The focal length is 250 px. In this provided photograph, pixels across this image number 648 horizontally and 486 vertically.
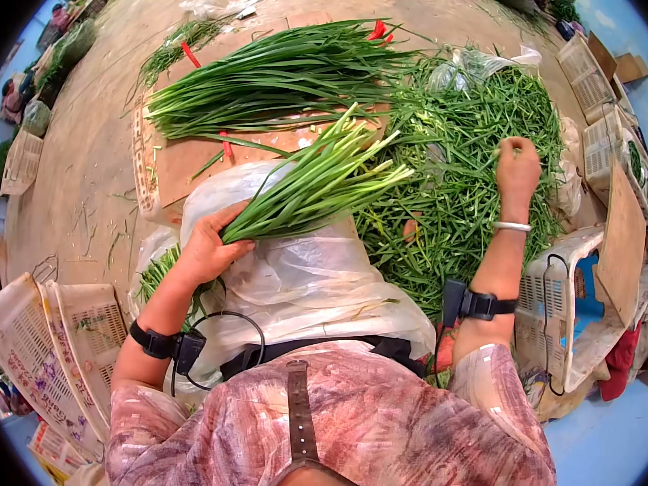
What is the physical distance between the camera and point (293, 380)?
0.732 feet

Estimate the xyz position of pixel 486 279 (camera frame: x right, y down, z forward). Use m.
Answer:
(0.224, 0.050, 0.287)

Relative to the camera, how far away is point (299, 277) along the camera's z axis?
1.155ft

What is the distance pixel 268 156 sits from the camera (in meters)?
0.412

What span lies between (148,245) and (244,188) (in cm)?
68.7

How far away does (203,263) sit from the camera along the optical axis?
0.279 meters

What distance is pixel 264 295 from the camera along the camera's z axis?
0.361m

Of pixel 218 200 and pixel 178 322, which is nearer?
pixel 178 322

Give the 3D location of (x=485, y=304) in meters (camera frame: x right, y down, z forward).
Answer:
(0.216, 0.082, 0.274)

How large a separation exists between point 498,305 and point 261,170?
1.296 feet

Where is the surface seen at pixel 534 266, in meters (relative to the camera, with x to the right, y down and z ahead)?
(0.674, 0.076, 0.580)

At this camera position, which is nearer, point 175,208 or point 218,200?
point 218,200

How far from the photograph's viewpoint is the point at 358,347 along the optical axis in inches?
13.12

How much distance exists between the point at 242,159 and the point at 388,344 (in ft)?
1.326

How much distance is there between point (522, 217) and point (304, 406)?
0.346 metres

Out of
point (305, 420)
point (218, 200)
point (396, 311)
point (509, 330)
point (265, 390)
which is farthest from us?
point (396, 311)

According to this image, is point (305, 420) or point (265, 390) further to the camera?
point (265, 390)

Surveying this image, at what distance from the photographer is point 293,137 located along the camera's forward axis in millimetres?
416

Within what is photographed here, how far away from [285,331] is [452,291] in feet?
0.817

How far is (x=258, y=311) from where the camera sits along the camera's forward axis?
0.368 m

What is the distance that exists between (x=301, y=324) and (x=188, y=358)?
0.176 metres

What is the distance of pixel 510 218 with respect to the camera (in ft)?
0.867

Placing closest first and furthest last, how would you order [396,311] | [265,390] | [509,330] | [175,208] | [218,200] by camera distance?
[265,390], [509,330], [218,200], [396,311], [175,208]
